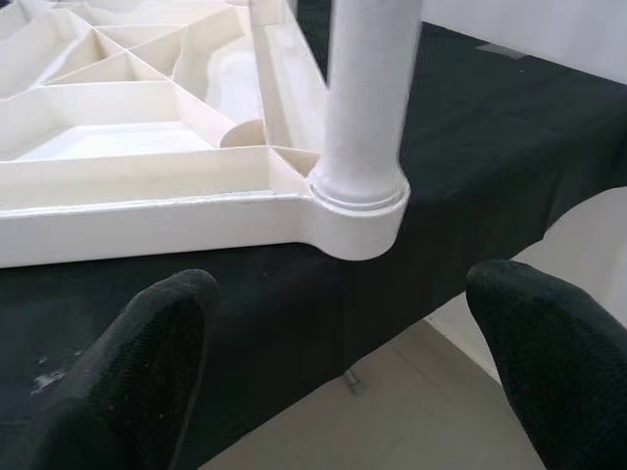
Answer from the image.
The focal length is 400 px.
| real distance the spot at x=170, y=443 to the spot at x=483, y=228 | 31 cm. |
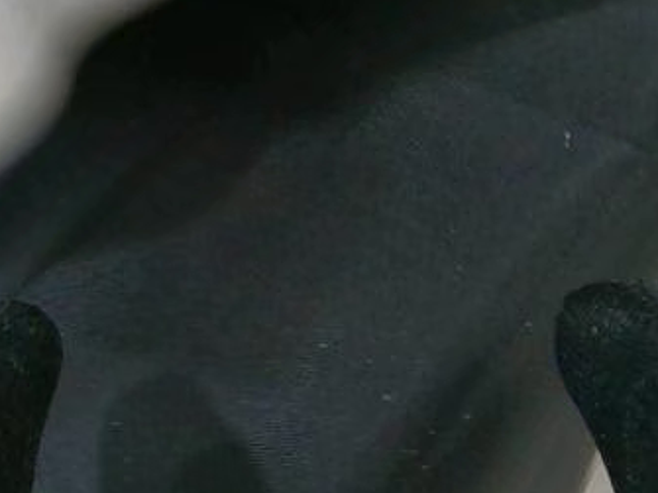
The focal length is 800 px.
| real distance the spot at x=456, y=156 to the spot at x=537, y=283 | 3 cm. |
